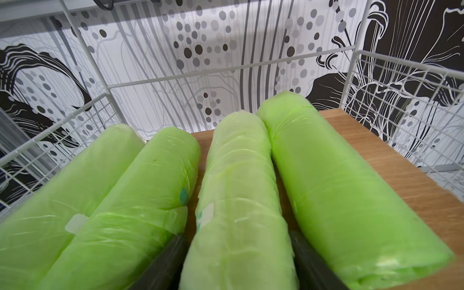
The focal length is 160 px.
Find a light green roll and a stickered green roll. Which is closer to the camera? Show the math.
Light green roll: at (374, 242), depth ≈ 6.4 cm
Stickered green roll: at (137, 219), depth ≈ 8.5 cm
Compare the depths: 6.4 < 8.5
Answer: light green roll
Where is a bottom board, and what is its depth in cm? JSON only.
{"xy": [387, 164], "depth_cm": 14.2}
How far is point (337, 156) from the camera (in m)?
0.095
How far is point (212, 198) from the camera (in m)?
0.084
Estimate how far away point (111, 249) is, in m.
0.073
